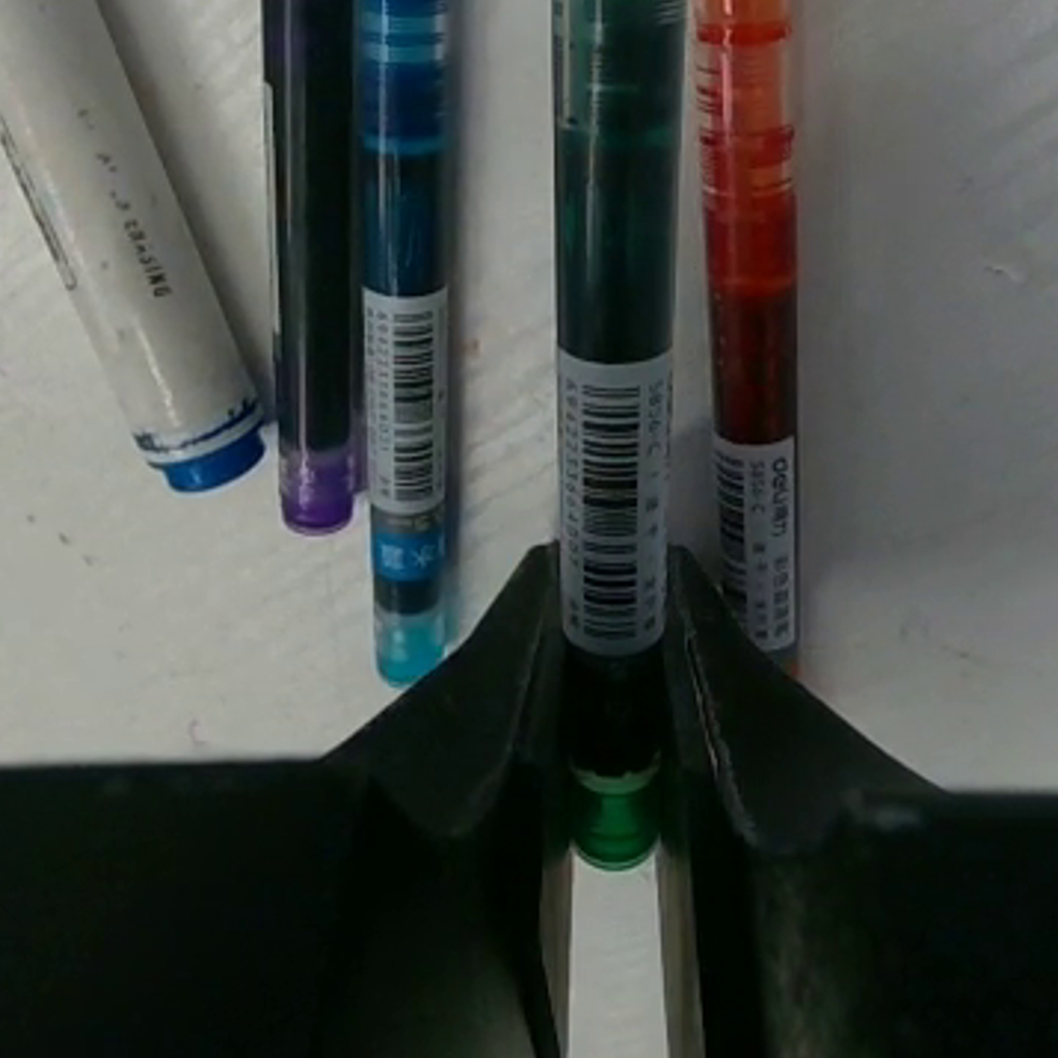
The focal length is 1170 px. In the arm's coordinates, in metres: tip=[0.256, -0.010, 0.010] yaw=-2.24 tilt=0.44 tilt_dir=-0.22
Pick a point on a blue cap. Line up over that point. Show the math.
Blue cap: pixel (241, 451)
Going straight down, the gripper lands at: (614, 519)
Offset right in the picture ≈ -0.044 m
Offset up in the picture ≈ 0.011 m
Picture right, in the arm's axes = (cos(yaw), sin(yaw)) = (cos(-2.24), sin(-2.24)) = (-0.620, -0.784)
Picture up, in the arm's axes = (-sin(yaw), cos(yaw)) = (0.784, -0.620)
Move = offset right * picture right + offset up * picture up = -0.044 * (-0.620, -0.784) + 0.011 * (0.784, -0.620) = (0.036, 0.028) m
New position = tip + move = (0.256, -0.010) + (0.036, 0.028) = (0.292, 0.018) m
Length of the move = sqrt(0.036^2 + 0.028^2) = 0.046 m
Already lined up (within 0.02 m)? 0.046 >= 0.02, so no
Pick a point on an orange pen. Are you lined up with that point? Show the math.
Orange pen: pixel (742, 13)
Going straight down, the gripper lands at: (614, 519)
Offset right in the picture ≈ 0.014 m
Offset up in the picture ≈ 0.065 m
Picture right, in the arm's axes = (cos(yaw), sin(yaw)) = (cos(-2.24), sin(-2.24)) = (-0.620, -0.784)
Picture up, in the arm's axes = (-sin(yaw), cos(yaw)) = (0.784, -0.620)
Move = offset right * picture right + offset up * picture up = 0.014 * (-0.620, -0.784) + 0.065 * (0.784, -0.620) = (0.042, -0.051) m
New position = tip + move = (0.256, -0.010) + (0.042, -0.051) = (0.298, -0.061) m
Length of the move = sqrt(0.042^2 + (-0.051)^2) = 0.066 m
Lined up (within 0.02 m)? 0.066 >= 0.02, so no
